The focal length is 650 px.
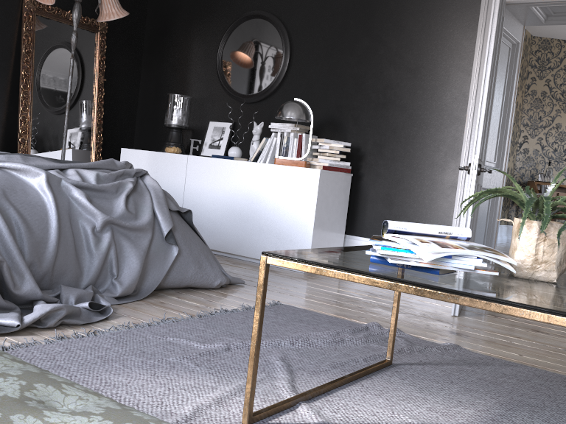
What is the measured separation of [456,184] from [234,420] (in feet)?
12.4

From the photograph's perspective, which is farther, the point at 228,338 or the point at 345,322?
the point at 345,322

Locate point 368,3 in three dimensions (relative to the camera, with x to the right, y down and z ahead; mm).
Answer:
(768, -1884, 5885)

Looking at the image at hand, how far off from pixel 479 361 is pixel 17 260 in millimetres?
2291

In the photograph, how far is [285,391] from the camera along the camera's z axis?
7.97 feet

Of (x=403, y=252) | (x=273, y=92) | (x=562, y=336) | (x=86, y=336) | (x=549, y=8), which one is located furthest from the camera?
(x=273, y=92)

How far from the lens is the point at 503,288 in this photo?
185cm

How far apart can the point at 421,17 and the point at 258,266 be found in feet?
8.39

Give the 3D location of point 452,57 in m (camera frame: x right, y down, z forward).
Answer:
(1.42, -1.29, 5.44)

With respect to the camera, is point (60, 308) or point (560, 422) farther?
point (60, 308)

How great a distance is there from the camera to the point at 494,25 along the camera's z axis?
4.23 metres

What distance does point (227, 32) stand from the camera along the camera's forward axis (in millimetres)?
6724

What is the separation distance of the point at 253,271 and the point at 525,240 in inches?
131

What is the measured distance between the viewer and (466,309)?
467 centimetres

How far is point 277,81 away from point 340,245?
5.78 ft

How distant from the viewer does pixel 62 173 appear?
3873 mm

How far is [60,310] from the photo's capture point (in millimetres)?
2975

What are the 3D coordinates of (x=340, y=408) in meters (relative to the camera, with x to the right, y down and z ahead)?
(0.20, 0.70, 2.33)

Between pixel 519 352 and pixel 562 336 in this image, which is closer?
pixel 519 352

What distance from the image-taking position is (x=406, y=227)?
208 centimetres

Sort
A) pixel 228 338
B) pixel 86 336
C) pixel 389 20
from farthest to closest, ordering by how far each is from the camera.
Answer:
pixel 389 20, pixel 228 338, pixel 86 336

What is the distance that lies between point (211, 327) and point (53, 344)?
32.3 inches

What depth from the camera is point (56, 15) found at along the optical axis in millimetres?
6457
